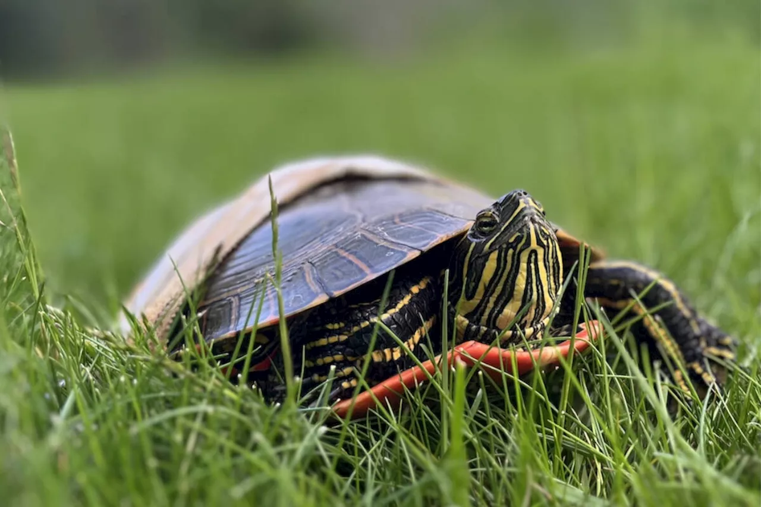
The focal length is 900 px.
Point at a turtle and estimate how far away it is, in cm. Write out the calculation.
Pixel: (399, 287)
Edges: (148, 274), (733, 342)
Apparent size = sqrt((733 - 148)^2 + (342 - 274)^2) = 589 px
Actual size: about 13.5 cm
Distance from the camera = focal length * actual size / apparent size = 900 * 13.5 / 589 = 20.6 cm
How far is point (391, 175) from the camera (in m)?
0.266
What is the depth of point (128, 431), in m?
0.155
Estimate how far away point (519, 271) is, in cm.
19.8
